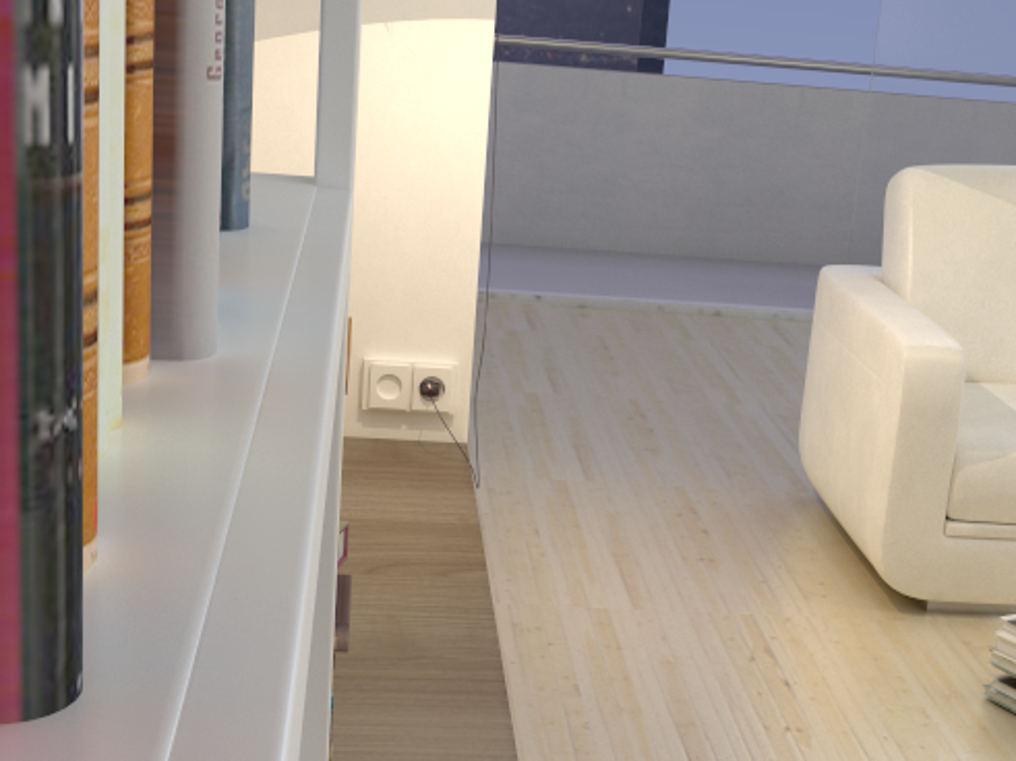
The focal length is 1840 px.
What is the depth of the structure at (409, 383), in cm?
407.3
